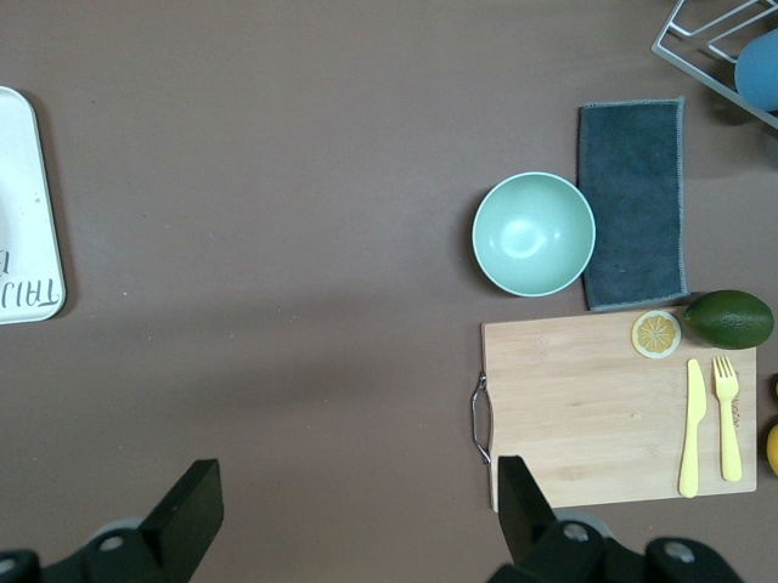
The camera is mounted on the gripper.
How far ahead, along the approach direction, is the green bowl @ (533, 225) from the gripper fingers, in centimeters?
Roughly 39.0 centimeters.

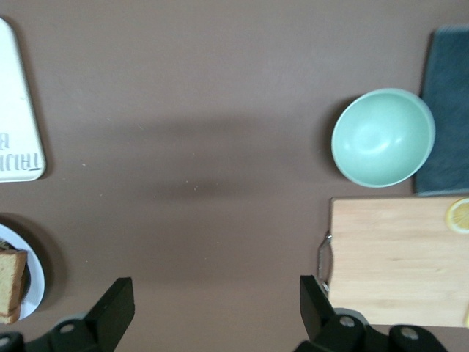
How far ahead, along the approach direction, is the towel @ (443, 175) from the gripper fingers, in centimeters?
Roughly 27.4 centimeters.

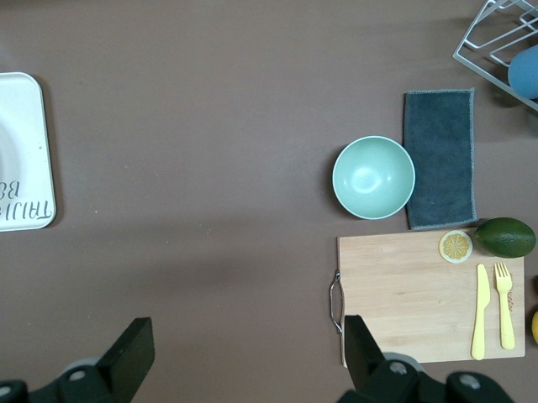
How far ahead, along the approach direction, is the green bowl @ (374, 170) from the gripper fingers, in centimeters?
Roughly 40.1 centimeters.

